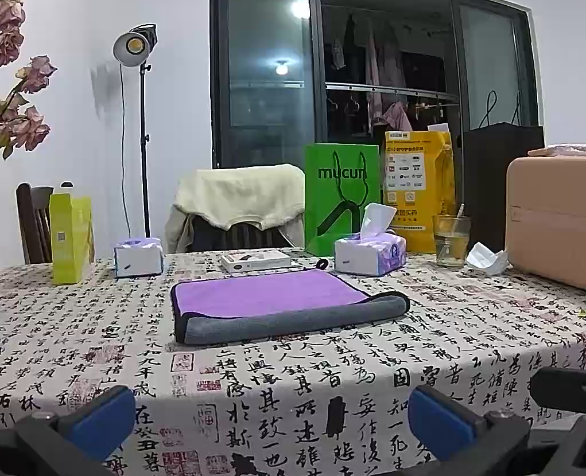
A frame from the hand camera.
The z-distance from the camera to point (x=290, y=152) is 8.4 feet.
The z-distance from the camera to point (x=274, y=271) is 2.8 feet.
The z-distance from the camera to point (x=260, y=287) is 2.3 feet.
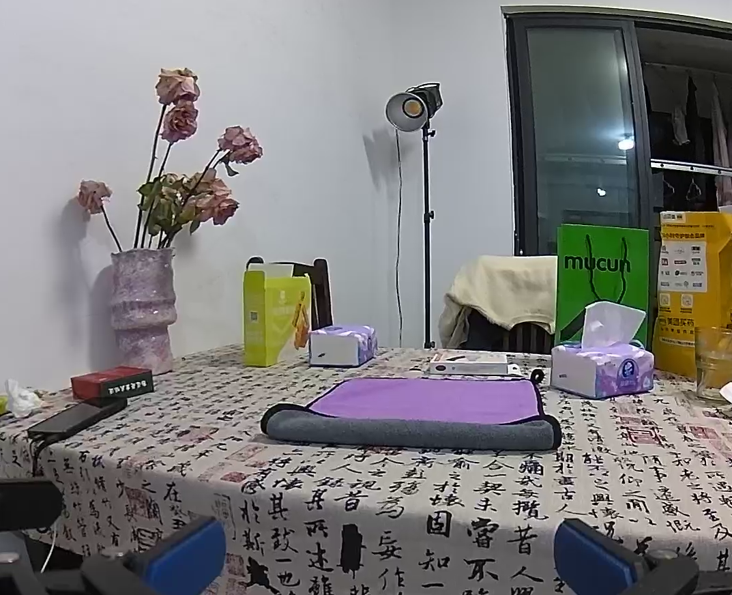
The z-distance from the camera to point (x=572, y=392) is 2.2 feet.
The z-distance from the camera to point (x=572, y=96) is 7.4 feet.
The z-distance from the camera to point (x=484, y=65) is 7.5 feet.
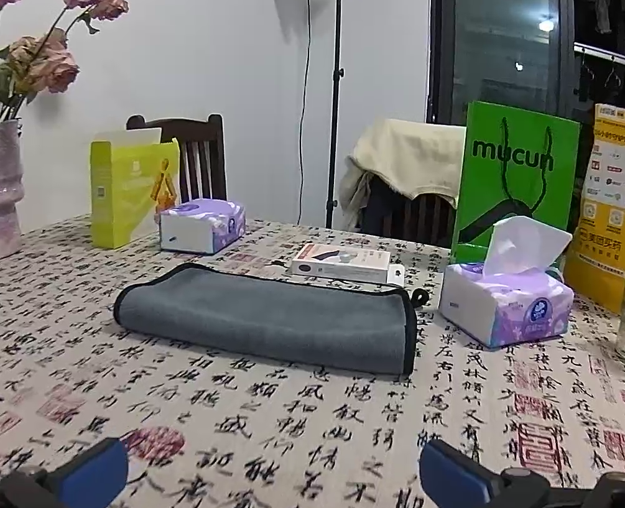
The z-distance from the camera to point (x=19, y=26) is 2.4 feet.
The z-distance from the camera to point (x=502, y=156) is 2.1 feet.
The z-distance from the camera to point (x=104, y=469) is 0.3 feet.
